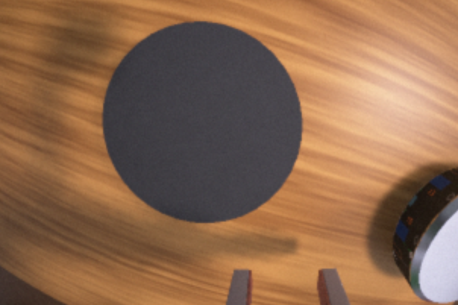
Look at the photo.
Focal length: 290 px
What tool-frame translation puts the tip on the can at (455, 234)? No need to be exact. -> Right by 9 cm, up by 2 cm and back by 0 cm
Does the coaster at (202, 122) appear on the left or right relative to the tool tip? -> Left
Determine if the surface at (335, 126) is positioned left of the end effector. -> No
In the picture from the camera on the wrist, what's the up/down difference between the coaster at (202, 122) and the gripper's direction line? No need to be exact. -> Up by 7 cm
